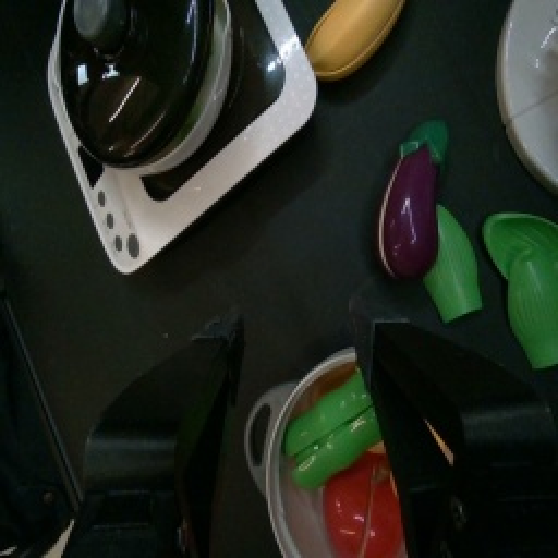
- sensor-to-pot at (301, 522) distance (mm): 201
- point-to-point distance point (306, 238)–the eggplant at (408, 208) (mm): 73
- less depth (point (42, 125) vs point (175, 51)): point (175, 51)
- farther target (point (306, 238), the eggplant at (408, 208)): point (306, 238)
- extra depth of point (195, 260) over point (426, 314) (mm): 40
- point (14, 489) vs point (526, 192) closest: point (526, 192)
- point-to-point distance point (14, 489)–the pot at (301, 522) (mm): 449
